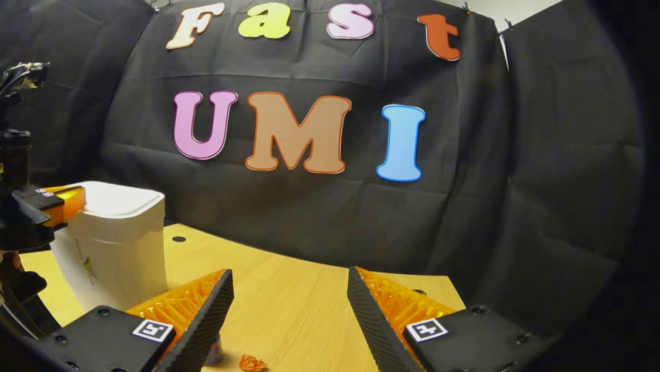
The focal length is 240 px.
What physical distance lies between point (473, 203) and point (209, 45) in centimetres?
130.5

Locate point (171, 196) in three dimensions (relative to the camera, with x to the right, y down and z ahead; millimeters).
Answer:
(-643, 49, 845)

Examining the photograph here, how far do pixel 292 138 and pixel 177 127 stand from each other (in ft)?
1.632

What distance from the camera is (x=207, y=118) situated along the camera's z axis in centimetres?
82.9

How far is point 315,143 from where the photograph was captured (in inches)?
31.98

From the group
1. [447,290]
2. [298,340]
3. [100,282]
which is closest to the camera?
[100,282]

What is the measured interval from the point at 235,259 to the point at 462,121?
95.1 centimetres

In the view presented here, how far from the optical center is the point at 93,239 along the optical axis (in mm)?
212

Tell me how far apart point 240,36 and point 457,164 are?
3.428 feet

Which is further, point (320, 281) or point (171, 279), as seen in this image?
point (320, 281)

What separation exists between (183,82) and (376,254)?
1102 mm

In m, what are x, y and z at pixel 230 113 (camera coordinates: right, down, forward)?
(-0.366, -0.315, 0.825)

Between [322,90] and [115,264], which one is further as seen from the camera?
[322,90]

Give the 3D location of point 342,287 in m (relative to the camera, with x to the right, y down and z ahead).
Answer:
(0.045, 0.335, 0.657)

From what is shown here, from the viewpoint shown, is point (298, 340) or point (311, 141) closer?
point (298, 340)

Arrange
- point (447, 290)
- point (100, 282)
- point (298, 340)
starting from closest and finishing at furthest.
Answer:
point (100, 282)
point (298, 340)
point (447, 290)

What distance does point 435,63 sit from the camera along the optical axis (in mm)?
778

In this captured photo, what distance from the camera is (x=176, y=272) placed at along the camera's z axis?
20.97 inches

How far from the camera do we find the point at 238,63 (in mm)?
822

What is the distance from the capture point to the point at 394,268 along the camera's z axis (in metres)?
0.818

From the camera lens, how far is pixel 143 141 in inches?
32.64

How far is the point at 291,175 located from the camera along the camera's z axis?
82.3 cm

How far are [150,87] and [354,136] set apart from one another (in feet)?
3.181
